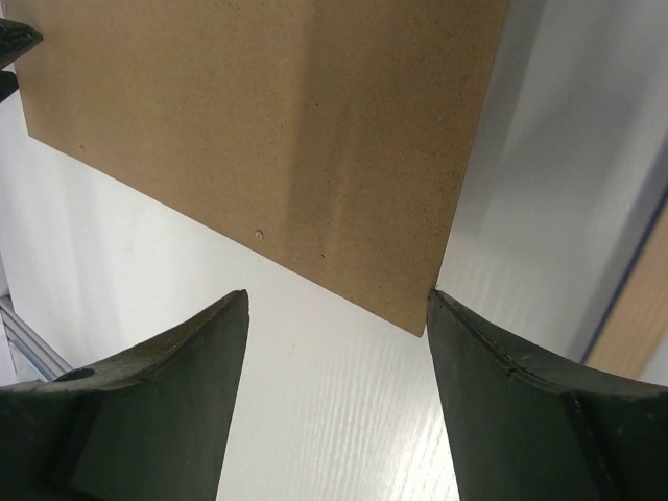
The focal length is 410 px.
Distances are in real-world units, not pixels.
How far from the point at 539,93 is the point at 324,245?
105 millimetres

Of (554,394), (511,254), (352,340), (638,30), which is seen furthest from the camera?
(352,340)

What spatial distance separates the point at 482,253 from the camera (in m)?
0.173

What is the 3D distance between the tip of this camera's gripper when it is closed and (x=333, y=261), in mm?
34

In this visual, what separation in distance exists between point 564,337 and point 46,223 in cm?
48.3

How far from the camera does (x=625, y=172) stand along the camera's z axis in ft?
0.452

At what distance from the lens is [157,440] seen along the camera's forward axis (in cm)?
7.3

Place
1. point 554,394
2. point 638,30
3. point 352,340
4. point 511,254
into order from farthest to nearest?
point 352,340 → point 511,254 → point 638,30 → point 554,394

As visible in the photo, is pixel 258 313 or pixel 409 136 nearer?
pixel 409 136

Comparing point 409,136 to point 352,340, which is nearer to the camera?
point 409,136

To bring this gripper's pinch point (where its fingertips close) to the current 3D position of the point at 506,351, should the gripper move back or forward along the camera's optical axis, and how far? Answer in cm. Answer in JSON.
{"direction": "back", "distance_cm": 6.5}

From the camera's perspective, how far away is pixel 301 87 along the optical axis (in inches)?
6.54

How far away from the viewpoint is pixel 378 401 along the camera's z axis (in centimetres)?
23.0

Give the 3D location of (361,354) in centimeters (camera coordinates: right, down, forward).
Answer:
(1.1, 5.8, 22.7)

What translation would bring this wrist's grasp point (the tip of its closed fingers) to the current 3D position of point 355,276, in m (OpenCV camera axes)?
(0.007, -0.007, 0.026)

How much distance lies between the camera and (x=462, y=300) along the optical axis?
18.4 cm

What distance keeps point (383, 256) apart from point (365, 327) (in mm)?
68

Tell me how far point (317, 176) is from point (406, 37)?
0.212 ft

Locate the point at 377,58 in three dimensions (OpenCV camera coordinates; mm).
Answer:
(12, -70, 143)

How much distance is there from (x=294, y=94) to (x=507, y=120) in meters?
0.087

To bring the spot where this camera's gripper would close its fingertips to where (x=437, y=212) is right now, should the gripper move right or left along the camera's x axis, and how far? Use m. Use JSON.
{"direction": "right", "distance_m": 0.036}

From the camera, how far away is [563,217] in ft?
0.500

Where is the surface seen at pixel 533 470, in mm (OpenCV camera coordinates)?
(32, 37, 66)

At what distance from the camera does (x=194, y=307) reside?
30.7 centimetres

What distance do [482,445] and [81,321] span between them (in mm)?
483

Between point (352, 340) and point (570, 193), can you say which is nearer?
point (570, 193)

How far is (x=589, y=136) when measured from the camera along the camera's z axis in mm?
141
